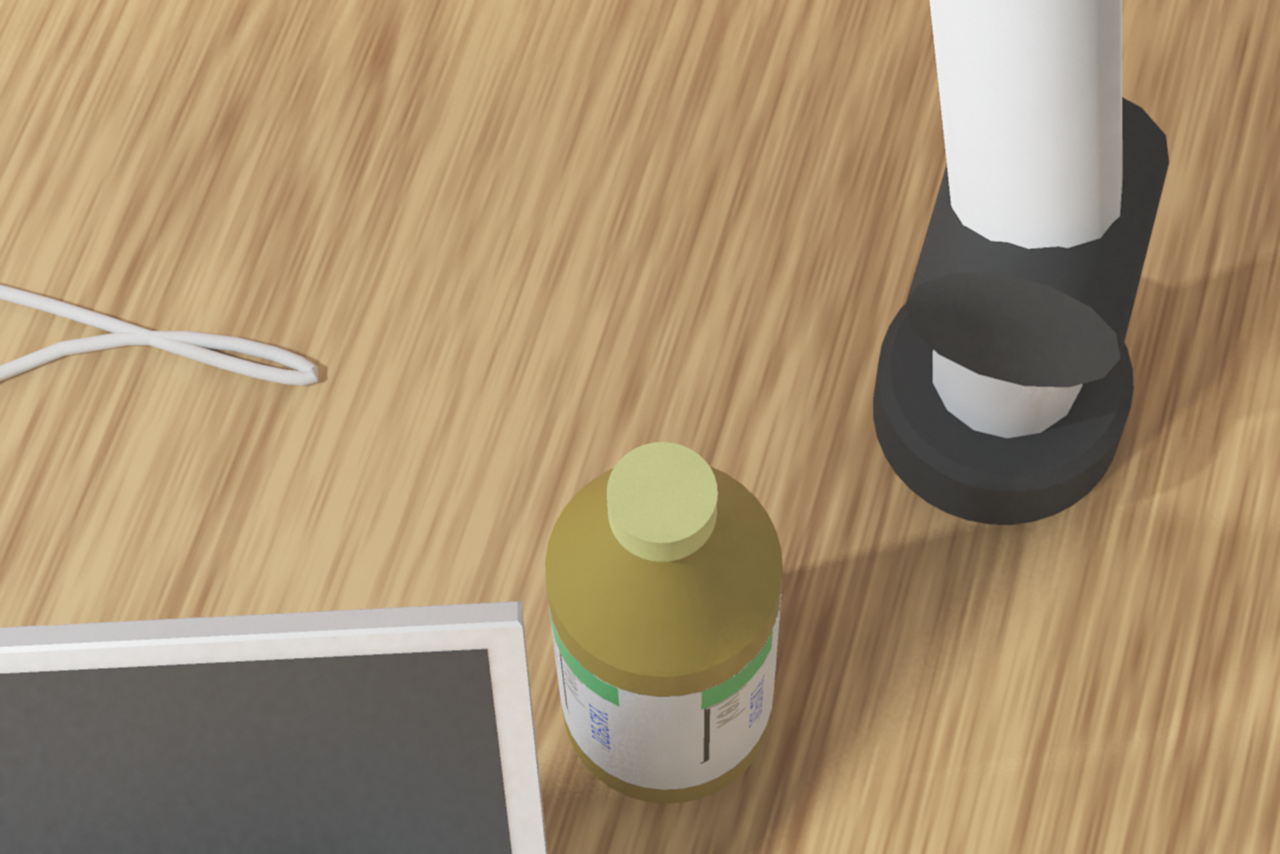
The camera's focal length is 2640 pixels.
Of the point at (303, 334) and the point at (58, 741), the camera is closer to the point at (58, 741).
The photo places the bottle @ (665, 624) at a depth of 73.7 centimetres.
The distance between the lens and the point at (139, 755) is 68.0 centimetres.
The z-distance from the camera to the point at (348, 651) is 65.2 centimetres.
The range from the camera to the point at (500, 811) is 70.5 centimetres.
